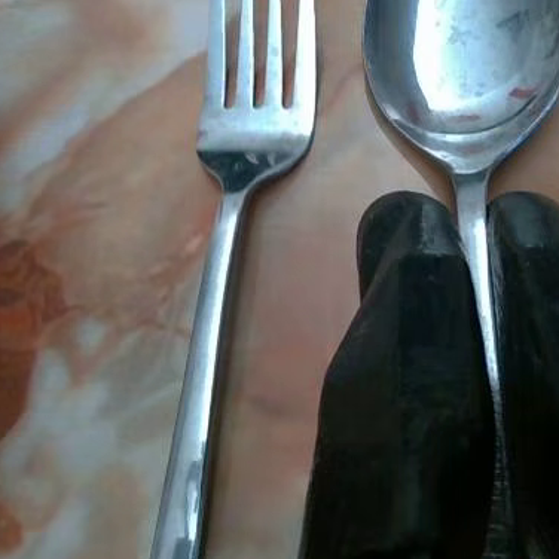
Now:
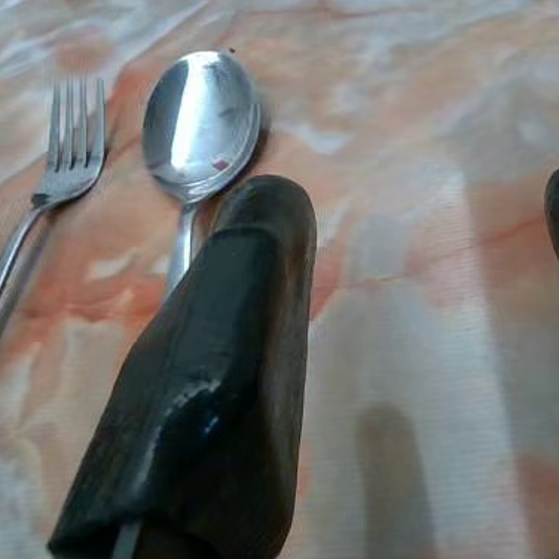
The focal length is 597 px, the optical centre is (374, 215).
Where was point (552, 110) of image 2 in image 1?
out of view
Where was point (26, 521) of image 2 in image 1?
out of view
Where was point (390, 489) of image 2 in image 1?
out of view
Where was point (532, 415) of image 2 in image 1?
out of view
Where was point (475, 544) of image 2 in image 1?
out of view
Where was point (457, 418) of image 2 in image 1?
out of view
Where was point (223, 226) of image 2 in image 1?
on the gripper
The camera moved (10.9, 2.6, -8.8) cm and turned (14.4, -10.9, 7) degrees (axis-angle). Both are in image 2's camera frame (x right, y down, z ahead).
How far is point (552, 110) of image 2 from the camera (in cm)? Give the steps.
Match in image 1: out of view, so can't triangulate
Depth by eye ~ 17.9 cm
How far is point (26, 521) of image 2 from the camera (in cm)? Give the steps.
Match in image 1: out of view, so can't triangulate
Depth by eye ~ 13.5 cm
